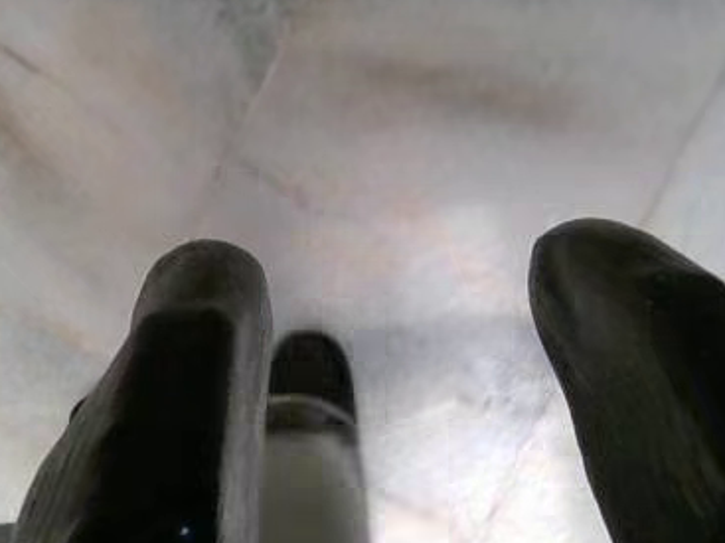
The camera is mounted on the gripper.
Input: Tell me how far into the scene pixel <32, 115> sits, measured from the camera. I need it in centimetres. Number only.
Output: 63.8
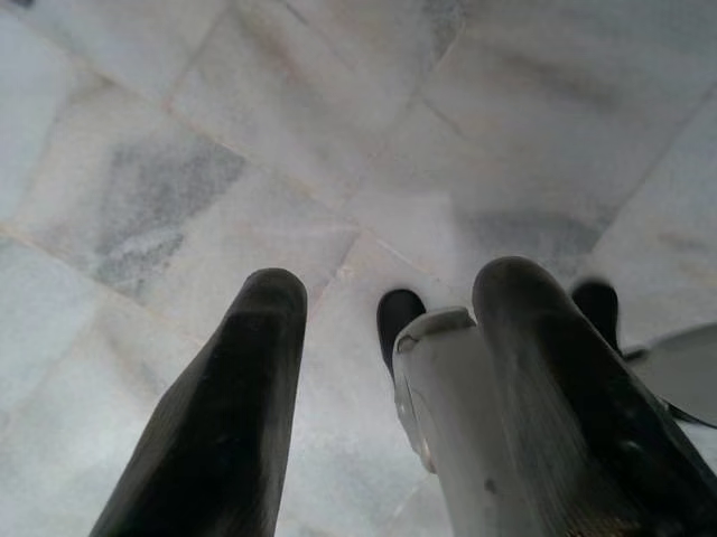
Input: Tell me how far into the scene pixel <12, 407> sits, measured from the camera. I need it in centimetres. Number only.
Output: 62.8
